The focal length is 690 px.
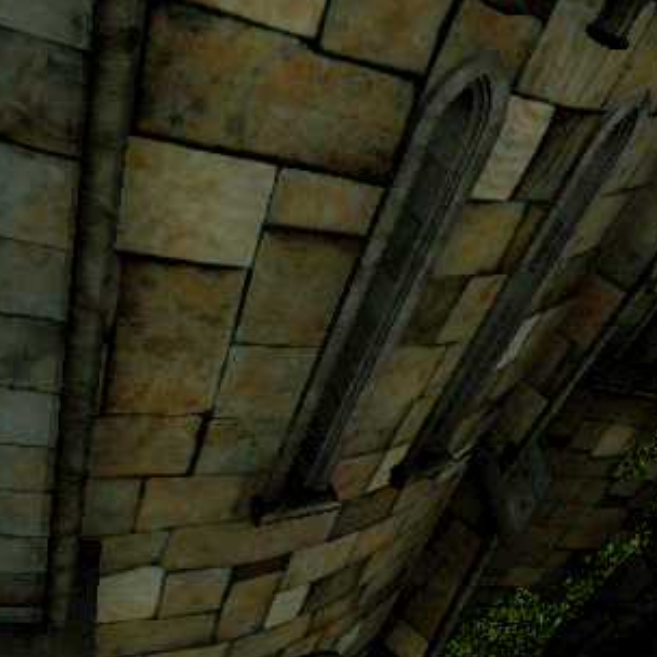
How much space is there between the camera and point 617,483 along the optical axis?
8360 mm

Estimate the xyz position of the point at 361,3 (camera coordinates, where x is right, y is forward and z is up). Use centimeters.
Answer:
(12, 230, 101)

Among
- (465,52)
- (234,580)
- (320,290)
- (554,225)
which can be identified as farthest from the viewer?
(234,580)

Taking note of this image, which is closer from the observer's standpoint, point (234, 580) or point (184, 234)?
point (184, 234)

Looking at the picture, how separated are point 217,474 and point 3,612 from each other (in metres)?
1.21

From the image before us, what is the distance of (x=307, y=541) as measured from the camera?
443 centimetres

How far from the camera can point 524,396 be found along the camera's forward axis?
17.0 ft

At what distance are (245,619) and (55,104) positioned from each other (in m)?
3.74

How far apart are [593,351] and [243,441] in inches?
104

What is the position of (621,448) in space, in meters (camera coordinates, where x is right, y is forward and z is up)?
(3.57, 8.00, -1.47)

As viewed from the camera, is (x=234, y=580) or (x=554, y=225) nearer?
(x=554, y=225)

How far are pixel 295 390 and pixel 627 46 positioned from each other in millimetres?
2024

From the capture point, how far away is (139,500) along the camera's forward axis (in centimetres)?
359

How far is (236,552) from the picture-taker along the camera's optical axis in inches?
163

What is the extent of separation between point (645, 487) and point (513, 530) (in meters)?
4.03

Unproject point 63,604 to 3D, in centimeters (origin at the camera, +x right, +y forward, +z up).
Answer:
(-129, 342, -137)

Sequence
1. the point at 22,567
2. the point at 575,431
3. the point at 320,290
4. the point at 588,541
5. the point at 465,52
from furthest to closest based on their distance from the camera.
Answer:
1. the point at 588,541
2. the point at 575,431
3. the point at 22,567
4. the point at 320,290
5. the point at 465,52

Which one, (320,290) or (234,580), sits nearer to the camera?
(320,290)

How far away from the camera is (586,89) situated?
2894 millimetres

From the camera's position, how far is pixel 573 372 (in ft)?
16.0

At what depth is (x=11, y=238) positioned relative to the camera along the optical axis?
2.21 m

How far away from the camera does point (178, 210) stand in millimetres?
2595

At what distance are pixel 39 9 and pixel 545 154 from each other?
2.04 metres
